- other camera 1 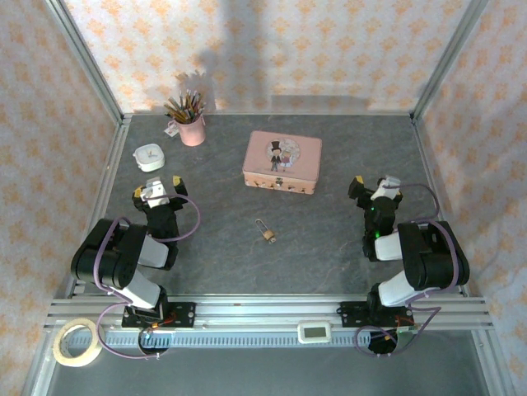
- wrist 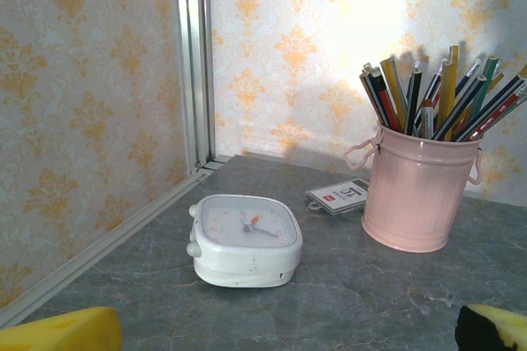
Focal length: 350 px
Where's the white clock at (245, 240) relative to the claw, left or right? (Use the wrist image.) left
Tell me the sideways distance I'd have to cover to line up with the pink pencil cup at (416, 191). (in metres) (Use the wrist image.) right 0.120
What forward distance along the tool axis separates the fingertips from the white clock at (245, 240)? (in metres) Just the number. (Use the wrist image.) 0.169
